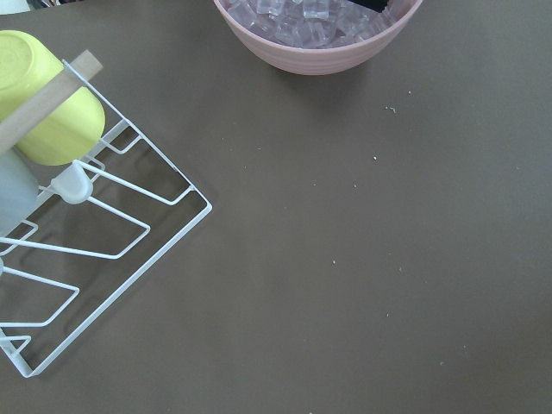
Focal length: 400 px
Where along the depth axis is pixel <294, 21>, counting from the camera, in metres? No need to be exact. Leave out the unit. 0.37
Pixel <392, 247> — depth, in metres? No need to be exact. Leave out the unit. 0.37
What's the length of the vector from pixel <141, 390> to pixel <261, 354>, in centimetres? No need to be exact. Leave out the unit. 11
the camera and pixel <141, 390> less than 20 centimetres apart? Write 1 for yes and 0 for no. 0
